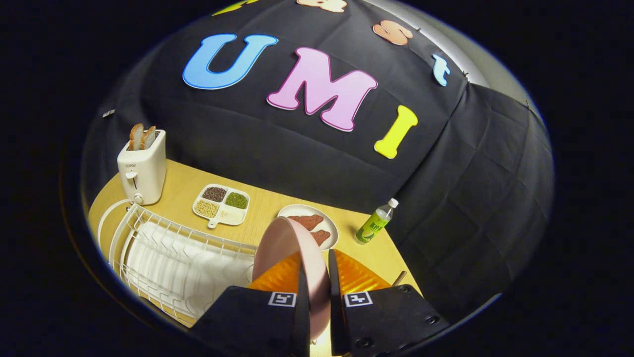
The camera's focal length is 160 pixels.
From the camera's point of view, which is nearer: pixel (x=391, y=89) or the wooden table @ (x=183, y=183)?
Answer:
The wooden table @ (x=183, y=183)
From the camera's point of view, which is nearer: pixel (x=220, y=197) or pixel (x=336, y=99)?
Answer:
Pixel (x=220, y=197)
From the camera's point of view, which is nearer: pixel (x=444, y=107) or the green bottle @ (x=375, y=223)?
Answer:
The green bottle @ (x=375, y=223)
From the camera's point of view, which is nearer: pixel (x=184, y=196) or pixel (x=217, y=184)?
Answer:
Pixel (x=184, y=196)
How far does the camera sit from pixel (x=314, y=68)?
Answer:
42.3 centimetres
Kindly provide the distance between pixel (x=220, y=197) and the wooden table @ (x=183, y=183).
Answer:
15.8 centimetres
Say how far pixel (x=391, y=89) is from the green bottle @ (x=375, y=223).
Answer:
62.5 centimetres
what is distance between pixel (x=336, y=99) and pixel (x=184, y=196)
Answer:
62.8 centimetres
